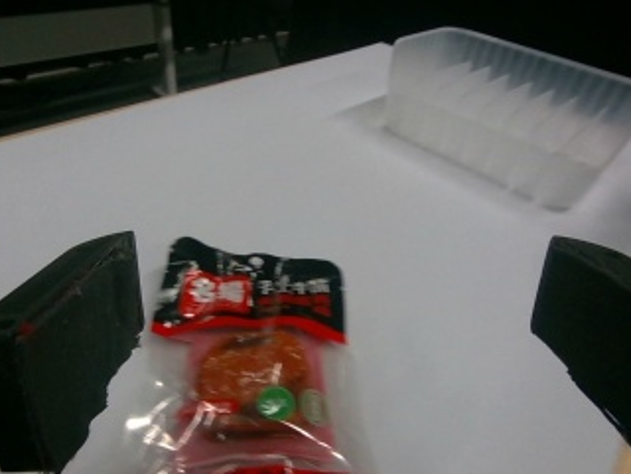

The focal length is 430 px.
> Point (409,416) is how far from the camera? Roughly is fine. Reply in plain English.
Point (409,416) is at a depth of 23 centimetres.
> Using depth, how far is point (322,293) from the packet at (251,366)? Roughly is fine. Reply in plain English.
The packet at (251,366) lies at a distance from point (322,293) of about 7 centimetres.
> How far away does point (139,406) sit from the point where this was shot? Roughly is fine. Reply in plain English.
Point (139,406) lies at roughly 21 centimetres from the camera.
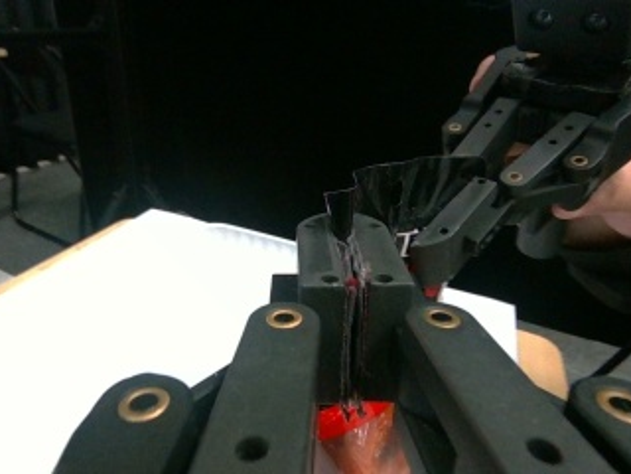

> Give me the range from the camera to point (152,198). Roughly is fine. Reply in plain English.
The range from the camera to point (152,198) is 145 centimetres.
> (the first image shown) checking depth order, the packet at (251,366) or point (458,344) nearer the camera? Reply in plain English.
In the depth comparison of the packet at (251,366) and point (458,344), the closer one is the packet at (251,366).
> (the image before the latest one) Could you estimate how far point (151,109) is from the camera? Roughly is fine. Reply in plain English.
From the lens, point (151,109) is about 46 centimetres away.
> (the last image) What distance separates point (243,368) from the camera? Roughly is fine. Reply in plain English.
The distance from the camera to point (243,368) is 6 centimetres.
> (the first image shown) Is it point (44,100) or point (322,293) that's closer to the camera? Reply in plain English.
Looking at point (44,100) and point (322,293), the camera sits closer to point (322,293).
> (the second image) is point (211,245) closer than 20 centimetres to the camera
no
